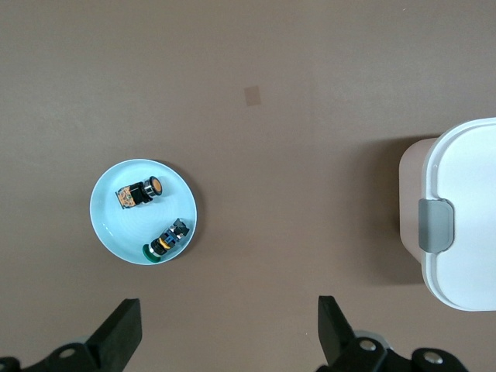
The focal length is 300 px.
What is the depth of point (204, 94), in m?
0.49
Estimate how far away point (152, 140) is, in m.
0.51
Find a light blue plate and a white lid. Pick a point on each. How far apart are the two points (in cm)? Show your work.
Light blue plate: at (125, 230), depth ≈ 53.4 cm
White lid: at (460, 160), depth ≈ 33.8 cm
Gap in the image plane ≈ 47.5 cm
Depth gap = 53.4 - 33.8 = 19.6 cm
Straight-line distance = √(gap in the image plane² + depth gap²) = √(47.5² + 19.6²) = 51.4 cm
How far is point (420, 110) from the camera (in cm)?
47.8
